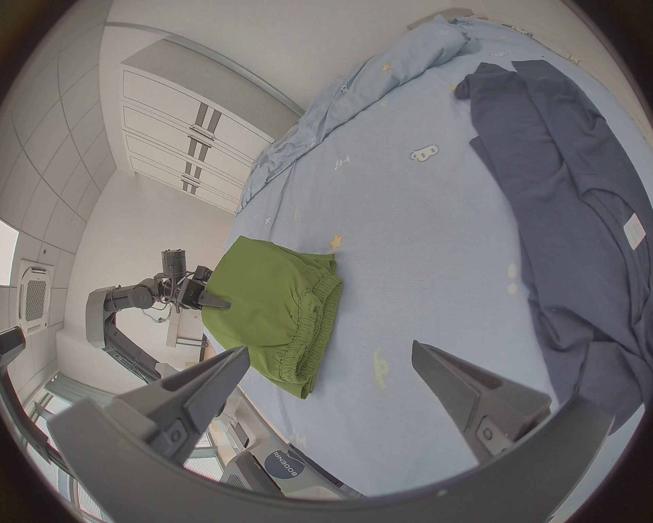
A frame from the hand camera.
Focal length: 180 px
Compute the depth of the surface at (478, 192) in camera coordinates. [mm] 178 mm.
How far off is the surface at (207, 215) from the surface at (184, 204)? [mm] 390 mm.
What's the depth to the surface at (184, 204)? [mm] 2076 mm.
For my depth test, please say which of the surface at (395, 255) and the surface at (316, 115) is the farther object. The surface at (316, 115).
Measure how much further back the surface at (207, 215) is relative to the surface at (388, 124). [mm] 1939 mm.
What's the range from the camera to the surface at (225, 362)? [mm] 67 mm.
